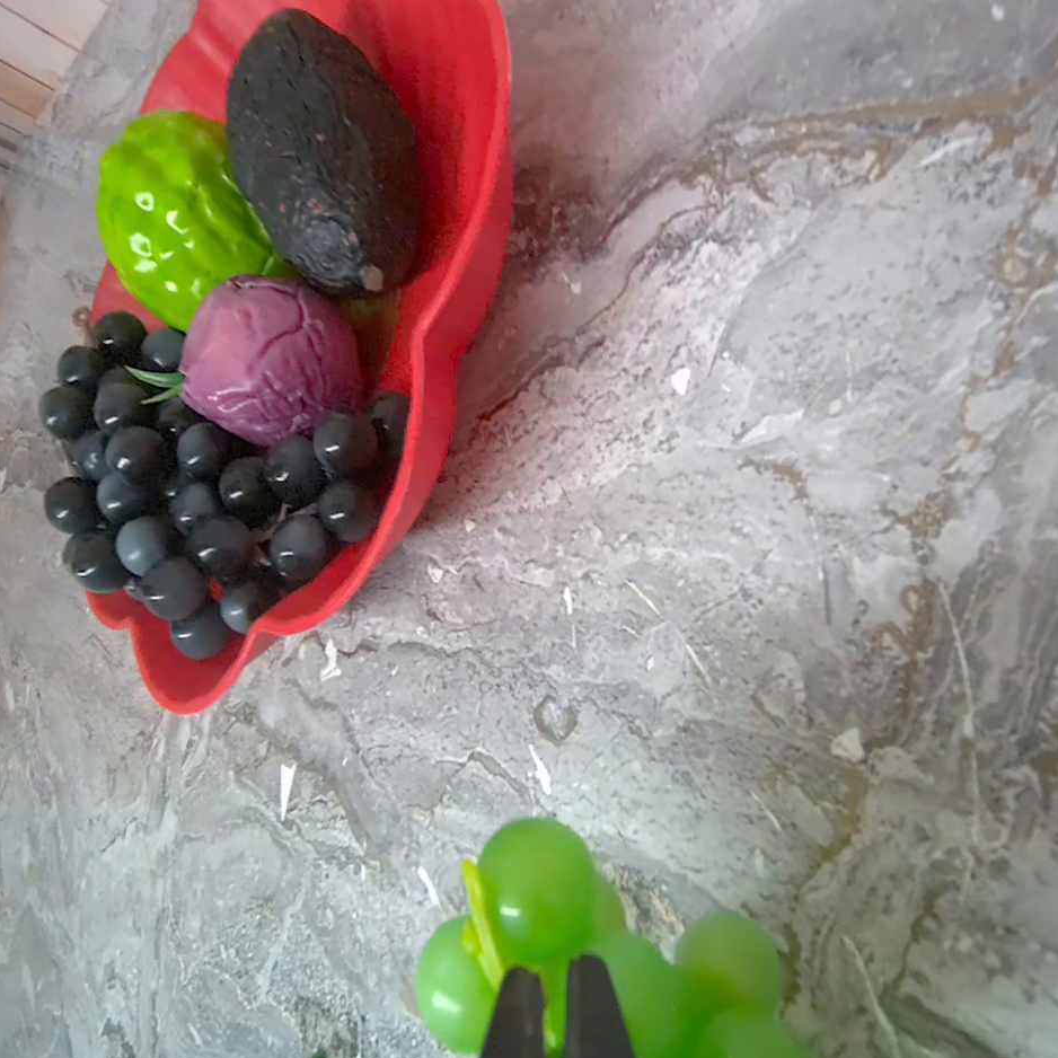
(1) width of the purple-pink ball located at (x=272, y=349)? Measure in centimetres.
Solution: 5.3 centimeters
